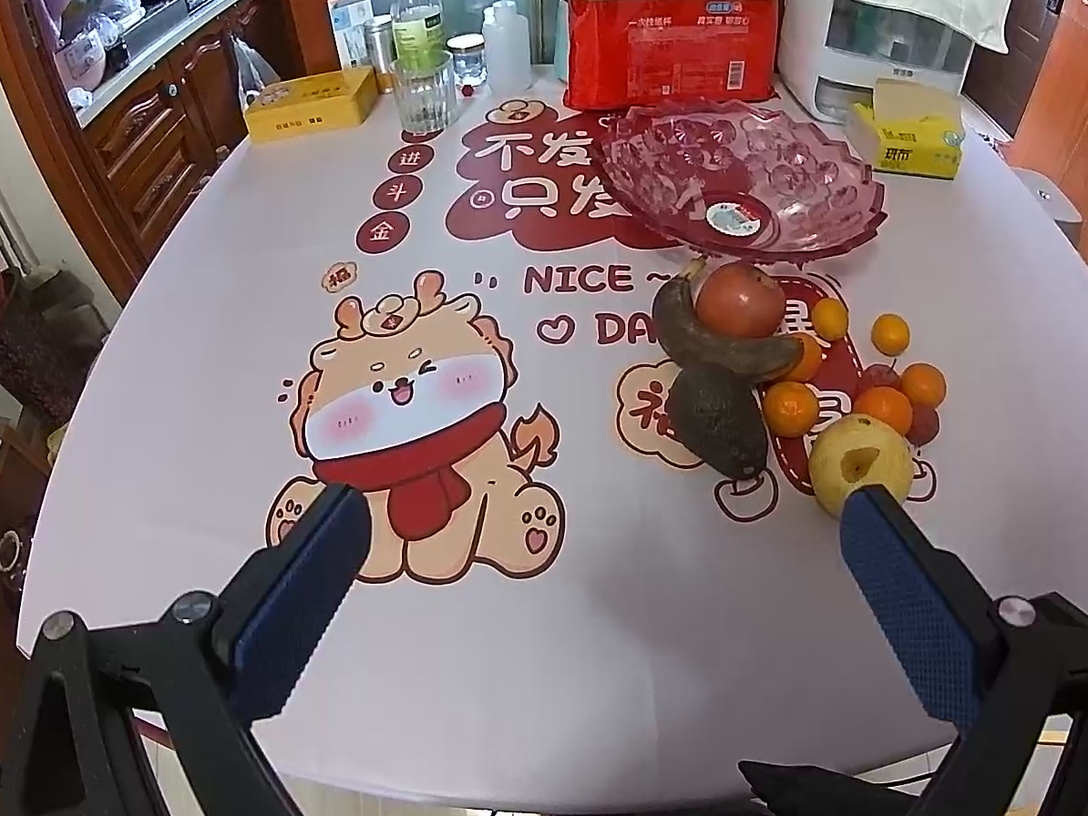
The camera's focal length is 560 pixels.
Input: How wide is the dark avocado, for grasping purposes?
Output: 2.2 in
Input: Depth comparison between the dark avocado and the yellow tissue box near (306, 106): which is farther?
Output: the yellow tissue box
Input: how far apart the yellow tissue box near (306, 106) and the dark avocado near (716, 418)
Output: 26.0 in
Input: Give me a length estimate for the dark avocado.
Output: 3.2 in
